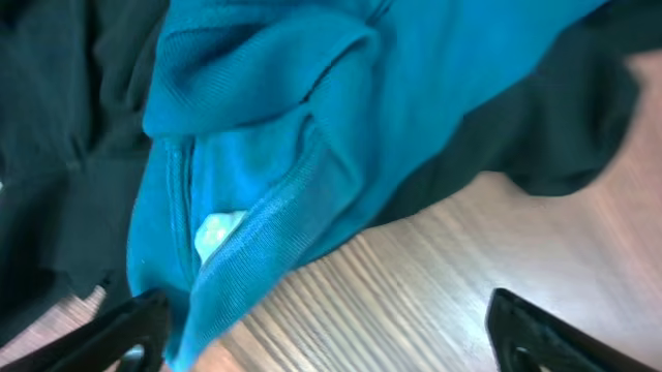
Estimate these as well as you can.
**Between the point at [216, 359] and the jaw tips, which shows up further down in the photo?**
In the photo, the point at [216, 359] appears further down.

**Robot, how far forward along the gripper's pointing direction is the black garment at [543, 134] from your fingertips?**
Estimated 9.1cm.

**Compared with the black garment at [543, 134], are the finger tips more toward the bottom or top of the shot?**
The finger tips are nearer the bottom of the shot than the black garment at [543, 134].

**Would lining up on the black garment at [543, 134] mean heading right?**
yes

